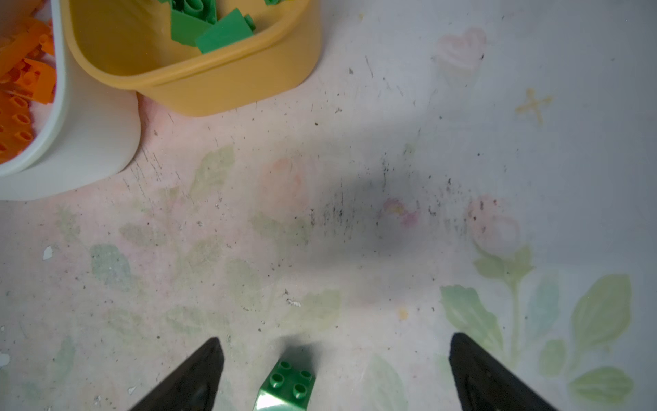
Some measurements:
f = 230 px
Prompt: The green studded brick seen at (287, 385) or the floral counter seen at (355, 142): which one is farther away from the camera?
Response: the floral counter

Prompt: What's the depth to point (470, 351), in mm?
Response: 81 mm

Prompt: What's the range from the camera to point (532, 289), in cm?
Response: 16.3 cm

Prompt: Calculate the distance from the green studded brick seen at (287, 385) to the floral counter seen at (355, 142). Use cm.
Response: 17.0 cm

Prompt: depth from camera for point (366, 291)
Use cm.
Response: 17.5 cm

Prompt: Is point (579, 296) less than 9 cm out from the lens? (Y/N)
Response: N

